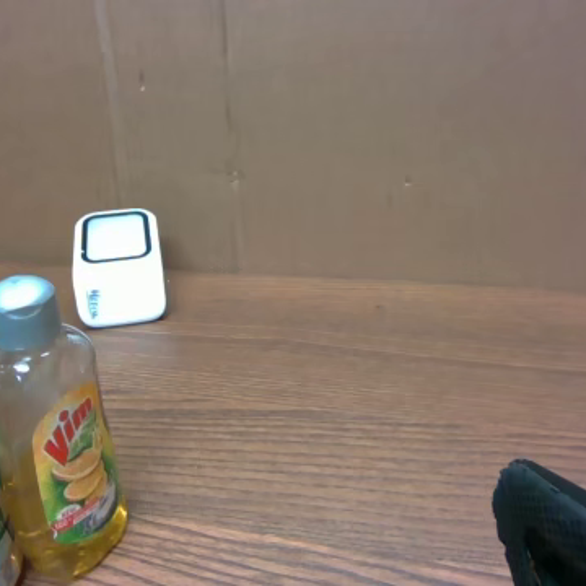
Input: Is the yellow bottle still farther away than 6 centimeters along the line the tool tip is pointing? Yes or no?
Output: yes
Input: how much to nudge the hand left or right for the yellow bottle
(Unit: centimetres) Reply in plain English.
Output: 9 centimeters left to line up with the yellow bottle.
